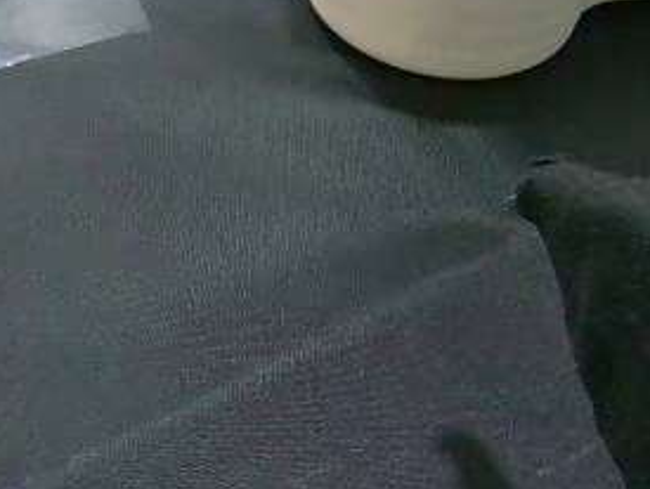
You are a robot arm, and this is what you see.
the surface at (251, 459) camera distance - 6 in.
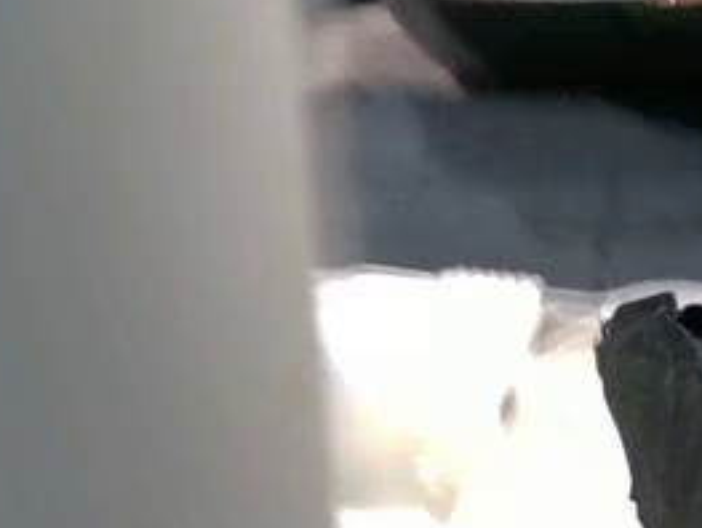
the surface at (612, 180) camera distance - 20 in.
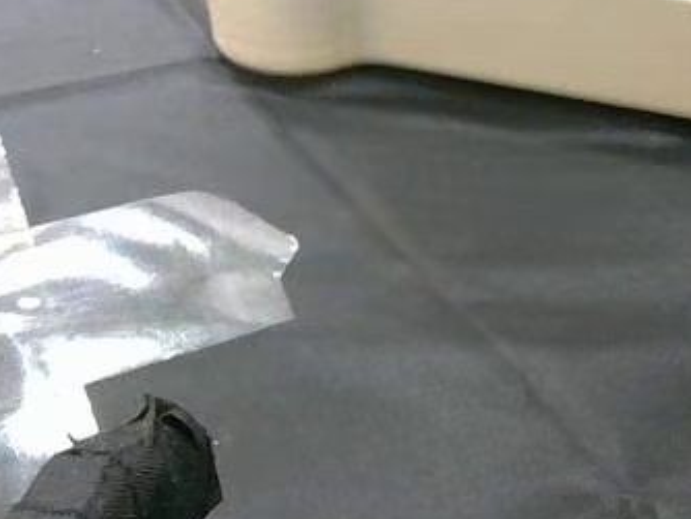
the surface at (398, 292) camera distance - 9 in.
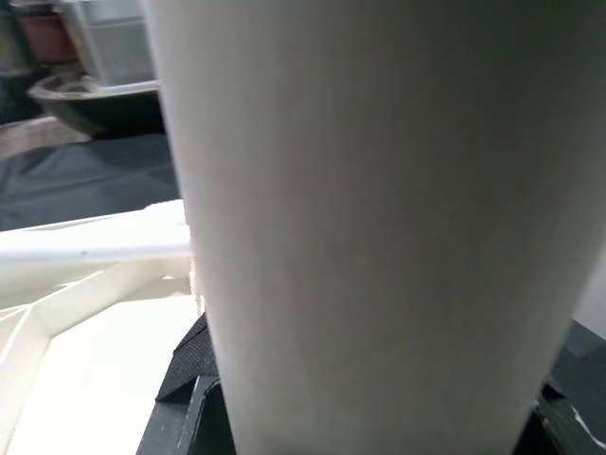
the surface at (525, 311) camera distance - 2 in.
